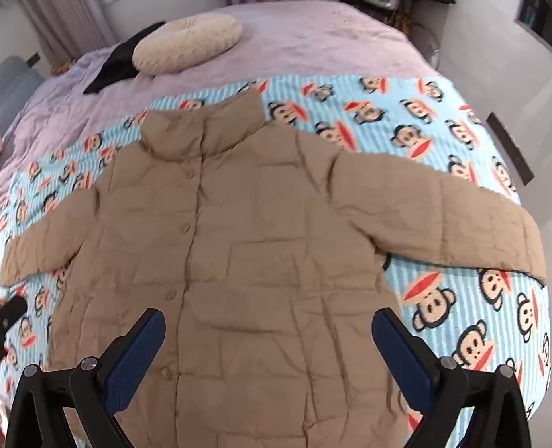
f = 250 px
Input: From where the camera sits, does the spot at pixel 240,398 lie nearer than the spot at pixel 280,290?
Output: yes
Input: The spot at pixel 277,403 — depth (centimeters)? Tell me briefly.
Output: Estimated at 21.8 centimetres.
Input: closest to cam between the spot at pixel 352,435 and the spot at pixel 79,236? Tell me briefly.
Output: Going with the spot at pixel 352,435.
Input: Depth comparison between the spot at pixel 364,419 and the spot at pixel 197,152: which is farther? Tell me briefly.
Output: The spot at pixel 197,152 is the more distant one.
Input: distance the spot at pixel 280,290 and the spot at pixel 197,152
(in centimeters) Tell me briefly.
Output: Roughly 27.0 centimetres in a straight line.
